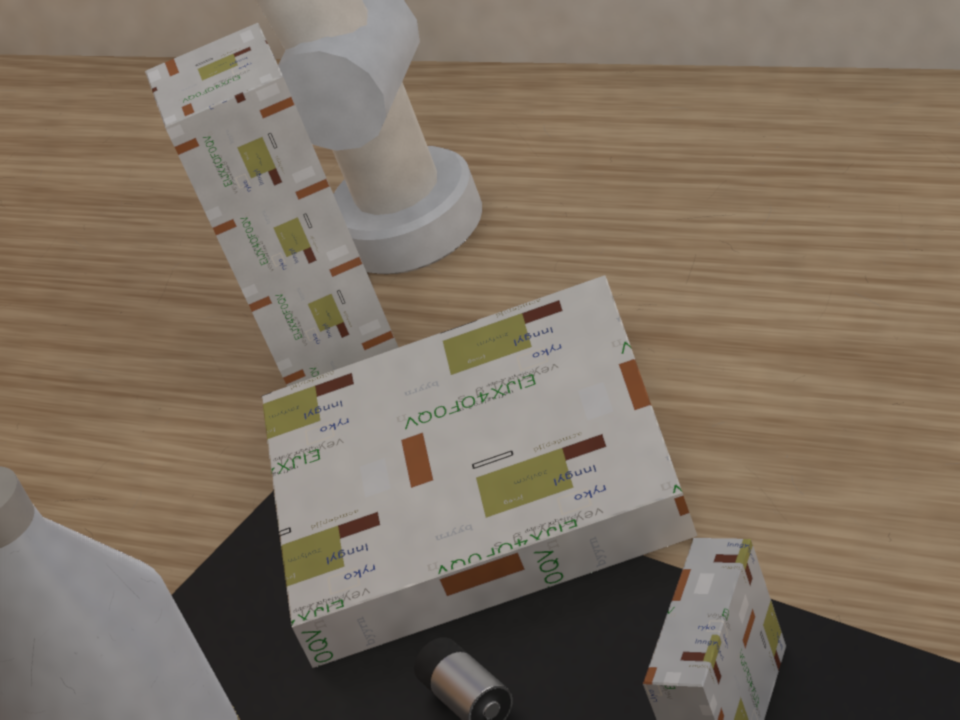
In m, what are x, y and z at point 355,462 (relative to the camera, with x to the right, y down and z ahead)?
(-0.068, 0.056, 1.273)

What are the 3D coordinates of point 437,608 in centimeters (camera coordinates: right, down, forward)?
(-2.2, 12.7, 119.7)

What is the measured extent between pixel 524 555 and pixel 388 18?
382 mm

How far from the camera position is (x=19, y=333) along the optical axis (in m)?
1.541

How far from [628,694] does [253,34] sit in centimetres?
43.9

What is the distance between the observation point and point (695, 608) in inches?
41.38

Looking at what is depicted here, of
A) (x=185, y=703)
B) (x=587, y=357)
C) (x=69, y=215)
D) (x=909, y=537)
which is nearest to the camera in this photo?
(x=185, y=703)

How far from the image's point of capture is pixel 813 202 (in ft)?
4.545

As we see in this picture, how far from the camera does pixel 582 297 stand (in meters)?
1.324

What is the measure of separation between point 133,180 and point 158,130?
60mm

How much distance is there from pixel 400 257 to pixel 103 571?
57.5 centimetres

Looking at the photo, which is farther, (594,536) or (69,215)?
(69,215)

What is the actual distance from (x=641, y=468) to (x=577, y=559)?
0.188ft

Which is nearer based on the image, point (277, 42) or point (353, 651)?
point (353, 651)

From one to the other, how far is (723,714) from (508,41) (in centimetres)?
68.2

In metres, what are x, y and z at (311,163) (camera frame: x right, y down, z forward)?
(-0.094, -0.110, 1.302)

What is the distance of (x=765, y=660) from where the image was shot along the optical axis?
109.1cm

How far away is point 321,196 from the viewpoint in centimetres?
131.5

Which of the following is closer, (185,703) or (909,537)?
(185,703)

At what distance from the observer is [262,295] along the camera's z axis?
1340 millimetres

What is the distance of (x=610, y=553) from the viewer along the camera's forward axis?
1.193 m

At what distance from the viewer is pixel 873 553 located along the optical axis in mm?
1152

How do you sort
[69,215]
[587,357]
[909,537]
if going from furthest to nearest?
[69,215] > [587,357] > [909,537]
